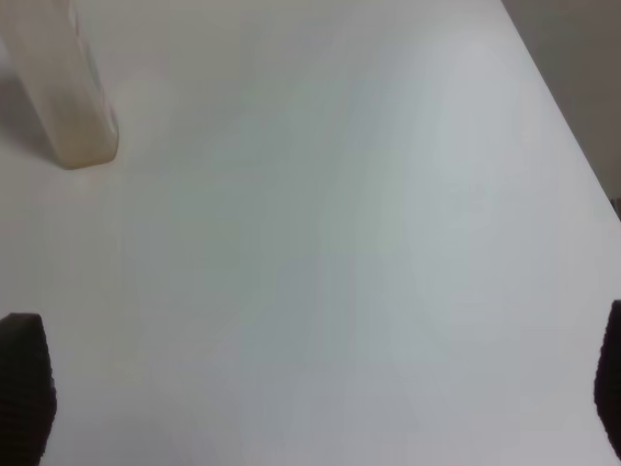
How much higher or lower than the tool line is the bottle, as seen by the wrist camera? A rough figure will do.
0.03 m up.
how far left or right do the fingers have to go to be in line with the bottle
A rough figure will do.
0.15 m left.
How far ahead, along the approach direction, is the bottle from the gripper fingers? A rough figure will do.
0.29 m.
